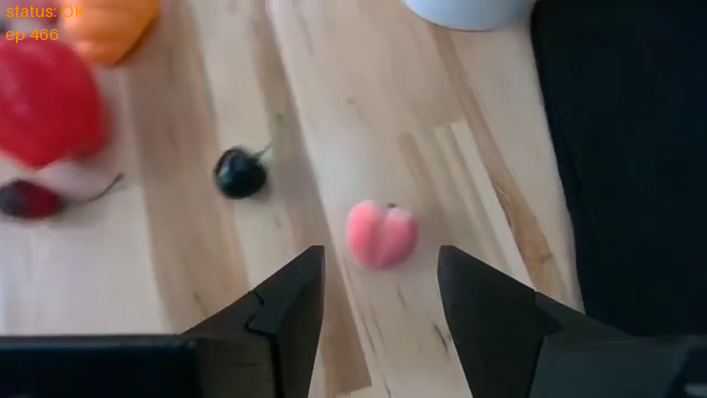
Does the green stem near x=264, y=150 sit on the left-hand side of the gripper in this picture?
yes
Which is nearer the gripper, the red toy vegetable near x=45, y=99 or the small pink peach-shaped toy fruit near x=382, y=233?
the small pink peach-shaped toy fruit
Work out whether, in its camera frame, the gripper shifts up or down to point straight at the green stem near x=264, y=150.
up
